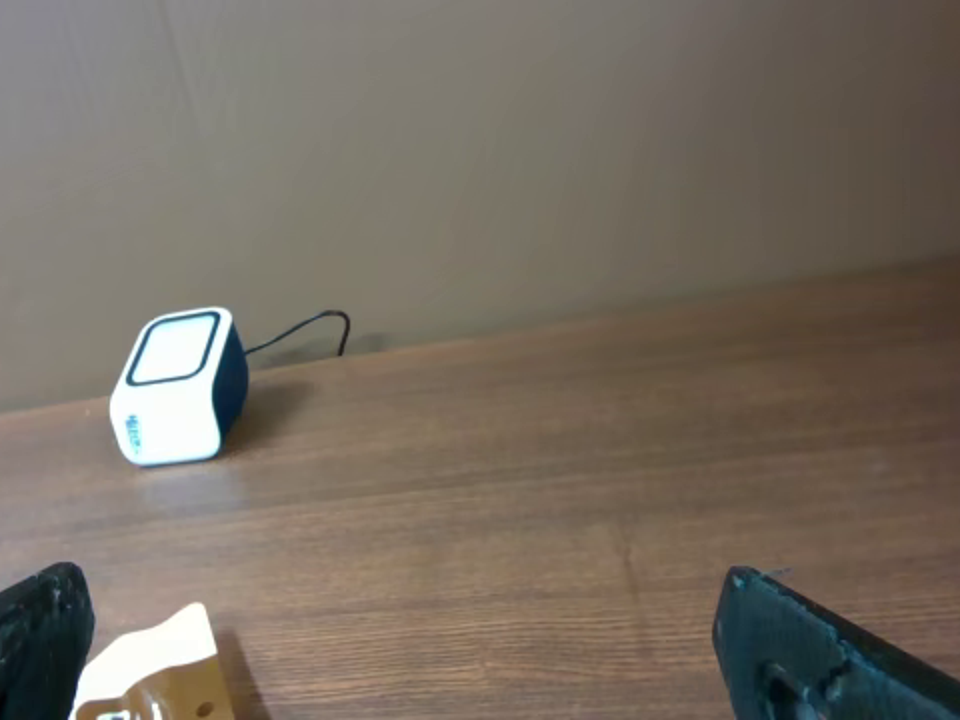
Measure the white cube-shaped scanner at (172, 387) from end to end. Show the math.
Actual span ≈ 10.9 cm
Opposite edges: (112, 394), (247, 379)
Span in pixels = √((247 - 112)² + (394 - 379)²) = 136 px
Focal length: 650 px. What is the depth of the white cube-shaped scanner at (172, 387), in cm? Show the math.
Depth = focal length × actual span / span in pixels = 650 × 10.9 / 136 = 52.1 cm
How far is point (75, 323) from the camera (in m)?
0.66
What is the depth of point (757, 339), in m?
0.51
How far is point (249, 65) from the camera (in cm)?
54.5
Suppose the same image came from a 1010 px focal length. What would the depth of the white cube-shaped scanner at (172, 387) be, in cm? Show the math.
Depth = focal length × actual span / span in pixels = 1010 × 10.9 / 136 = 80.9 cm
